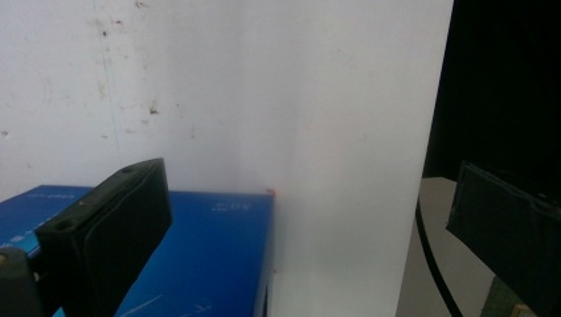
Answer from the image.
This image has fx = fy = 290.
> How do the box at (199, 263) and the point at (297, 214) compare, which is closer to the camera?
box at (199, 263)
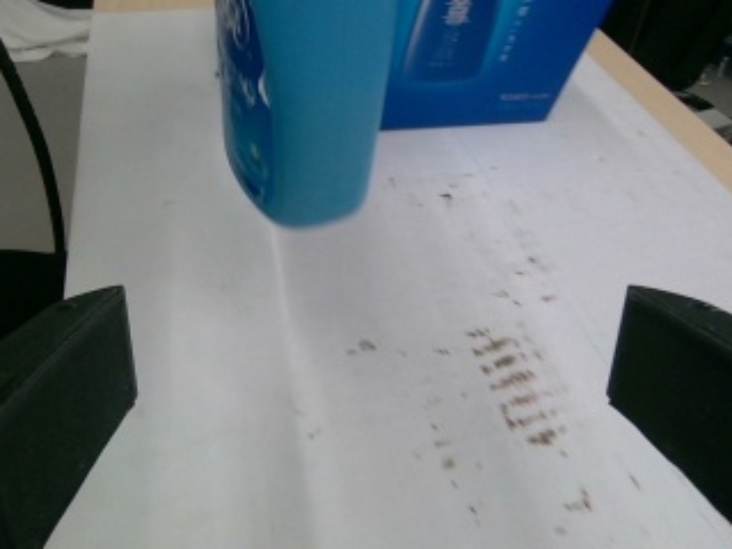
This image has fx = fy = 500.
> How do the blue carton at (495, 58) and the point at (277, 504) compare, which is closer to the camera?
point at (277, 504)
